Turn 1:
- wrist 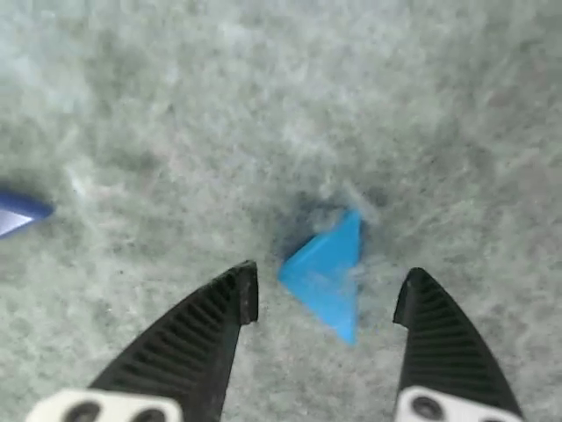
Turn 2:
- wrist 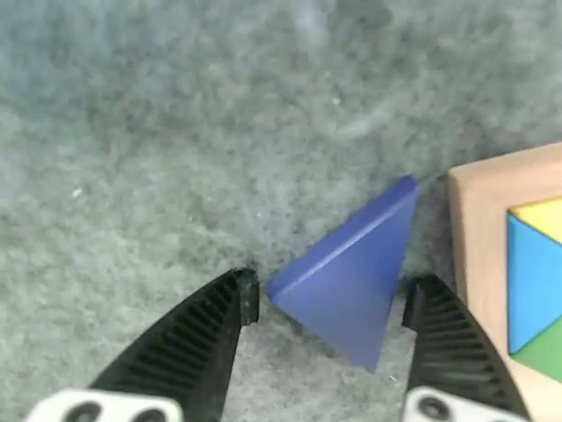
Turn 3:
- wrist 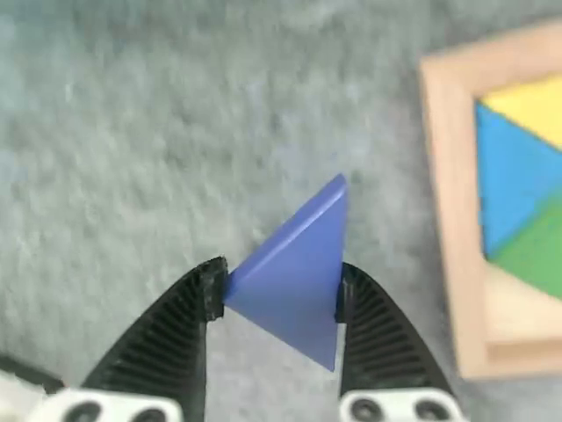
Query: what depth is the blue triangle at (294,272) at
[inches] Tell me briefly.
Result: Maybe 4.6 inches.
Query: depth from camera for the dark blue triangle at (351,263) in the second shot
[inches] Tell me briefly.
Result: Roughly 4.3 inches from the viewpoint.
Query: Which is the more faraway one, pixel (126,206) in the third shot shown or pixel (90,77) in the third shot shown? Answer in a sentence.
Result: The farther one is pixel (126,206) in the third shot shown.
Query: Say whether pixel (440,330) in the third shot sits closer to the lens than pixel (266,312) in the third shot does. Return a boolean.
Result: false
